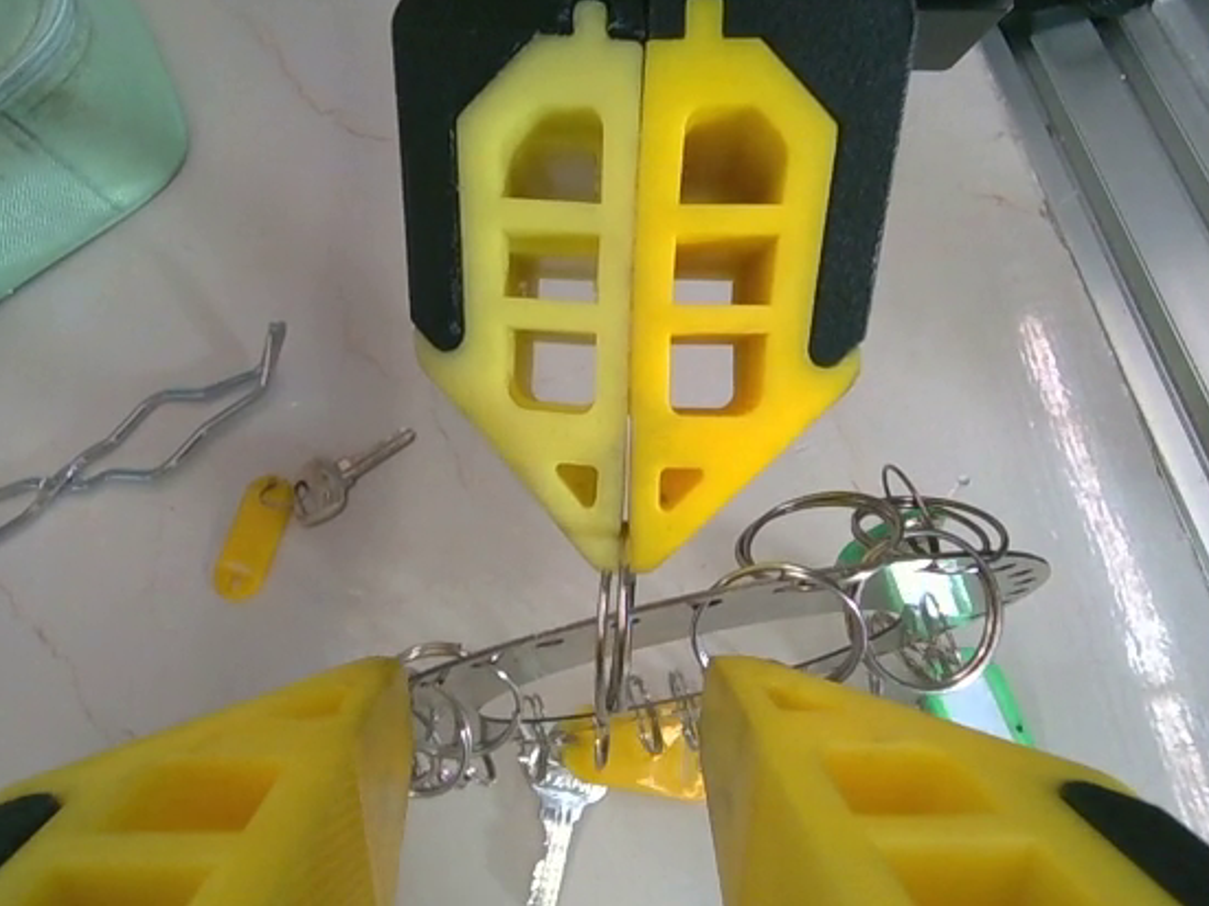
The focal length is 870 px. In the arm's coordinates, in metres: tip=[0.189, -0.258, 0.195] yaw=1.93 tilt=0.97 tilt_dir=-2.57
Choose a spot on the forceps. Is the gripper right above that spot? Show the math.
Forceps: pixel (58, 483)
Going straight down, the gripper lands at: (742, 784)
Error right in the picture ≈ -0.269 m
Error up in the picture ≈ 0.119 m
Picture right, in the arm's axes = (cos(yaw), sin(yaw)) = (cos(1.93), sin(1.93)) = (-0.352, 0.936)
Picture up, in the arm's axes = (-sin(yaw), cos(yaw)) = (-0.936, -0.352)
Move = error right * picture right + error up * picture up = -0.269 * (-0.352, 0.936) + 0.119 * (-0.936, -0.352) = (-0.017, -0.294) m
Target = tip + move = (0.189, -0.258) + (-0.017, -0.294) = (0.172, -0.552) m
Distance to move = sqrt((-0.017)^2 + (-0.294)^2) = 0.294 m
Lined up (within 0.02 m)? 0.294 >= 0.02, so no
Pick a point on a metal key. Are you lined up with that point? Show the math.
Metal key: pixel (551, 823)
Going straight down, the gripper lands at: (742, 784)
Error right in the picture ≈ -0.057 m
Error up in the picture ≈ -0.010 m
Picture right, in the arm's axes = (cos(yaw), sin(yaw)) = (cos(1.93), sin(1.93)) = (-0.352, 0.936)
Picture up, in the arm's axes = (-sin(yaw), cos(yaw)) = (-0.936, -0.352)
Move = error right * picture right + error up * picture up = -0.057 * (-0.352, 0.936) + (-0.010) * (-0.936, -0.352) = (0.029, -0.050) m
Target = tip + move = (0.189, -0.258) + (0.029, -0.050) = (0.218, -0.308) m
Distance to move = sqrt(0.029^2 + (-0.050)^2) = 0.058 m
Lined up (within 0.02 m)? 0.058 >= 0.02, so no
